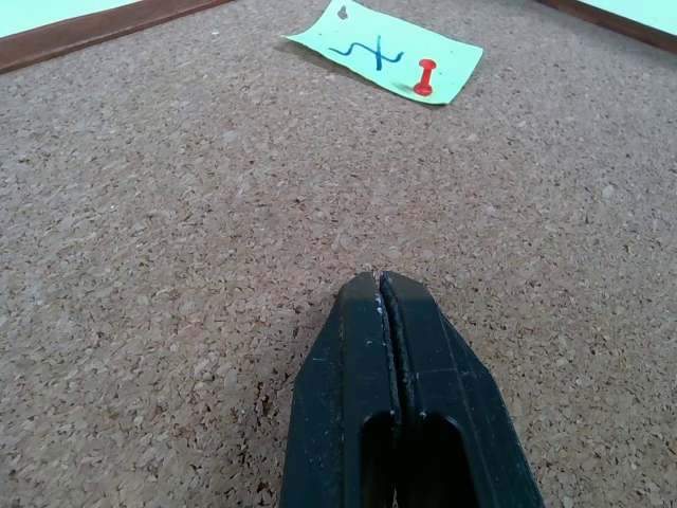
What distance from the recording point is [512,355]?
103mm

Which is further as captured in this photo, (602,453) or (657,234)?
(657,234)

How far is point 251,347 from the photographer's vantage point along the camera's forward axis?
96 millimetres

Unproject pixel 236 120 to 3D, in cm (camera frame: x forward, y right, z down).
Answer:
(14.4, -3.5, -4.7)

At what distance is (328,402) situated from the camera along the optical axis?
6.4 cm

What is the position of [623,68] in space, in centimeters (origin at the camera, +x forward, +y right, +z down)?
(19.9, 13.8, -9.0)

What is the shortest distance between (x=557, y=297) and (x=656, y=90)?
0.144 meters

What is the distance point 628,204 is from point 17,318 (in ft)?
0.594

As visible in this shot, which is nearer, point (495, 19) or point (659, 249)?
point (659, 249)

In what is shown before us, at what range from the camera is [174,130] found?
137mm

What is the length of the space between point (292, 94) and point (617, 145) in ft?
0.416

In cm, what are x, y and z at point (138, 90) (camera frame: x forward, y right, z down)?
(14.8, -7.1, -5.9)

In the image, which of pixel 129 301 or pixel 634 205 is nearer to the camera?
pixel 129 301

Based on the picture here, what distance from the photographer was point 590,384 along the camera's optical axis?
0.330ft

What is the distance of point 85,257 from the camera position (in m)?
0.106

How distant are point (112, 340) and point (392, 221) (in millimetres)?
79

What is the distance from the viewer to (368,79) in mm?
168

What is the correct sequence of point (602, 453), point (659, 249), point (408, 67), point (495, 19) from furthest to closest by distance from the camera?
point (495, 19), point (408, 67), point (659, 249), point (602, 453)

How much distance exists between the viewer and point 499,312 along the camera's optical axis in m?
0.109

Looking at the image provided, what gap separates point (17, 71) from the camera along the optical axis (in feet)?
0.486

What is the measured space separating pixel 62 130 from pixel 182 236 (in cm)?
6.1

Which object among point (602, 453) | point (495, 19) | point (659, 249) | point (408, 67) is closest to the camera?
point (602, 453)

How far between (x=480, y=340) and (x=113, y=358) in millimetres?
86
